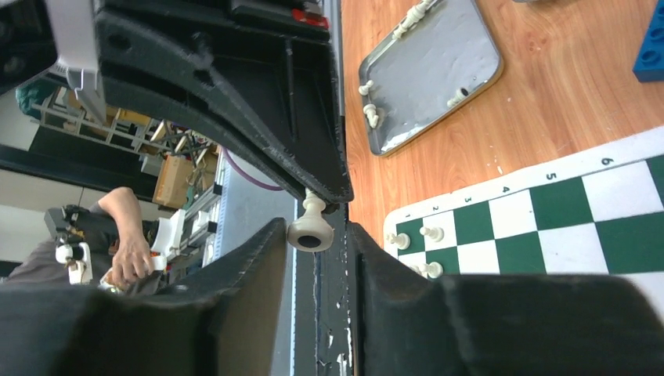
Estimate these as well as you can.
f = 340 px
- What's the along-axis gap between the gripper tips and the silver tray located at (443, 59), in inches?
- 11.4 in.
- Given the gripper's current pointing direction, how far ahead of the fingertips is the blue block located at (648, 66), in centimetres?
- 12.4 cm.
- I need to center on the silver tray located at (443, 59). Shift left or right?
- Right.
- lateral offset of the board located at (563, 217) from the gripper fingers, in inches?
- Right 7.3 in.
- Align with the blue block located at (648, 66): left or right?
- Right.
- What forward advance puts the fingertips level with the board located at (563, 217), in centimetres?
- 6.3 cm.
